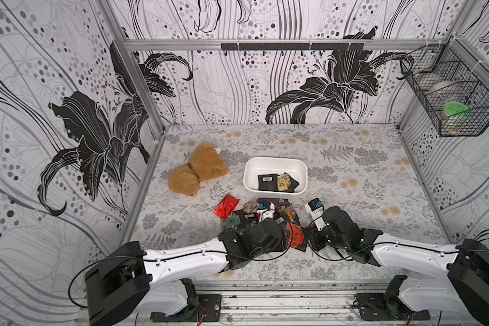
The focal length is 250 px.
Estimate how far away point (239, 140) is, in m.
1.19
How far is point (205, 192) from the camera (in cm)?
101.6
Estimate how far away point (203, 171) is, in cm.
97.5
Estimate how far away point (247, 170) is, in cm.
100.3
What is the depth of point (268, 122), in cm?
126.2
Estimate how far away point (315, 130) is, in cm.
122.2
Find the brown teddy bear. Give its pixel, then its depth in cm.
(206, 162), 97.1 cm
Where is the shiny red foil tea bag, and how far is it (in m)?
(225, 207), 0.943 m
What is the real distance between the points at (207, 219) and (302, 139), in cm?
54.8
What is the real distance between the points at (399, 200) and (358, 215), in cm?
18.0
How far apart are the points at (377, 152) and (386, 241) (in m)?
0.62
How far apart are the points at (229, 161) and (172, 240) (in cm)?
37.9
